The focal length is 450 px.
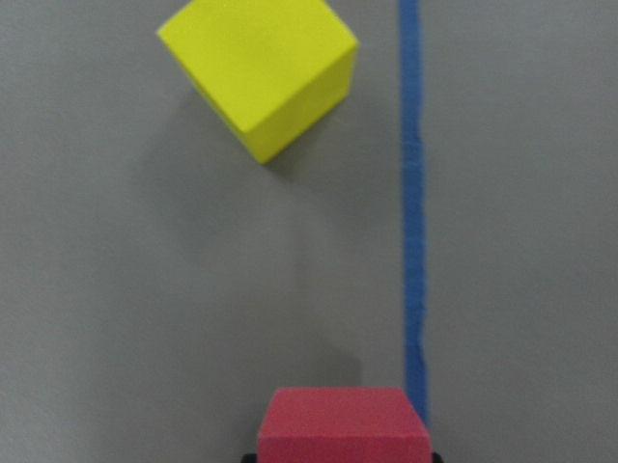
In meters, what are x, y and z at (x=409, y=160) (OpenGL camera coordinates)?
(0.046, 0.033, -0.206)

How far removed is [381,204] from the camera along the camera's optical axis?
8.05 inches

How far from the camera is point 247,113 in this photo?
0.155 m

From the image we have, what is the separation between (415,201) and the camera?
0.205 m

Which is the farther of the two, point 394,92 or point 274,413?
point 394,92

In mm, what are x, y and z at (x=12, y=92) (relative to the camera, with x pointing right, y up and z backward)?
(-140, 67, -209)

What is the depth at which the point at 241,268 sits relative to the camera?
0.204 meters

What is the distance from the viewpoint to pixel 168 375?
20.2cm

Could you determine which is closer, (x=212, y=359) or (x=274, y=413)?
(x=274, y=413)

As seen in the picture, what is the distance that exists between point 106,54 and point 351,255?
148 mm

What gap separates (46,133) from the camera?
20.8 cm

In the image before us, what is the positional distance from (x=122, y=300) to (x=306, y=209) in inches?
3.68

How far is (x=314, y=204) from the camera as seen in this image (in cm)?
20.5

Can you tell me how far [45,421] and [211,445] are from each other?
0.076 meters

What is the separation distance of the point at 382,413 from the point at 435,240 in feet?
0.280

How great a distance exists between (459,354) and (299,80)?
13.6cm

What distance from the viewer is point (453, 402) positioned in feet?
0.656

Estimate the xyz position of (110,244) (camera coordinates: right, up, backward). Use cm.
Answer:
(-9.1, -0.5, -20.5)

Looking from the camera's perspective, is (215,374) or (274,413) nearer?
(274,413)

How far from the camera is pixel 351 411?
0.150 metres

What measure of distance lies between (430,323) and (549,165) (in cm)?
9.1
